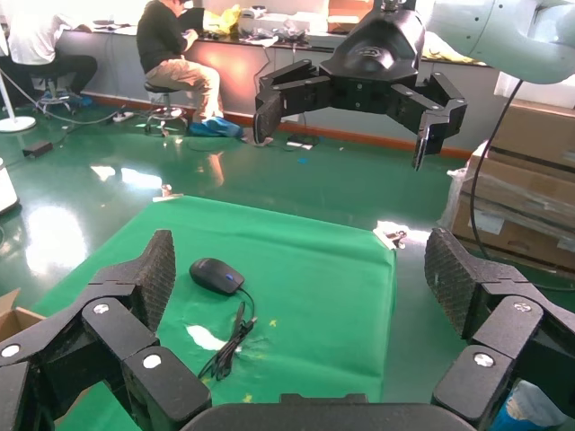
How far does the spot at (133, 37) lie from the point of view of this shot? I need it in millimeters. The depth is 3549 millimeters.
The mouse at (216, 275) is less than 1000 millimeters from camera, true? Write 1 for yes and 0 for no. 1
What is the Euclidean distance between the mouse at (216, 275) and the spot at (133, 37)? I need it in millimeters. It comes to 3585 millimeters.
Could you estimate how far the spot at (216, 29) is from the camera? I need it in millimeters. The depth is 3320 millimeters.
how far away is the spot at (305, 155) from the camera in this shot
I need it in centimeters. Depth: 308 centimeters.
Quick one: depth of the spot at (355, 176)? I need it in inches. 111 inches or so.
